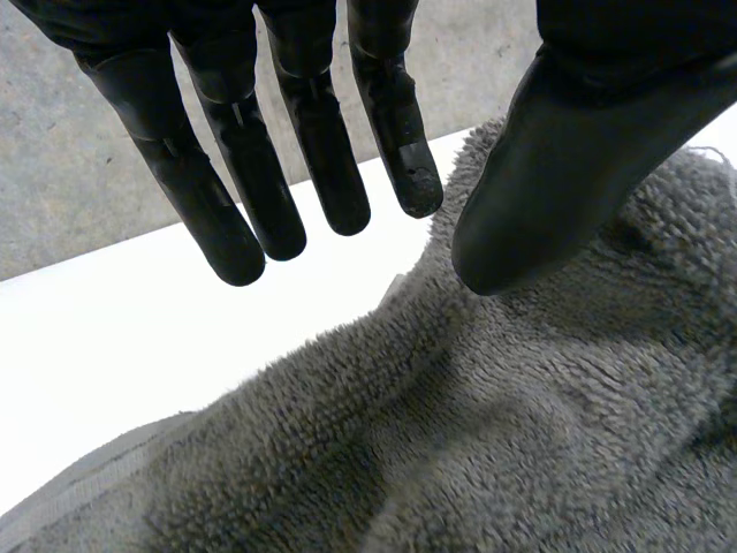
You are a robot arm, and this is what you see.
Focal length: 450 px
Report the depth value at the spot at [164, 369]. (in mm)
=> The depth is 327 mm.
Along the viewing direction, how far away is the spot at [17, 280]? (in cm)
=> 52.7 cm.
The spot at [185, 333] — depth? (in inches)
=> Roughly 14.1 in.
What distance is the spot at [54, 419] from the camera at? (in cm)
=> About 30.0 cm.
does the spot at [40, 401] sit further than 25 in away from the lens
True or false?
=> False.
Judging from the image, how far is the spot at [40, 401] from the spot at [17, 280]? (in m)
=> Approximately 0.291 m.
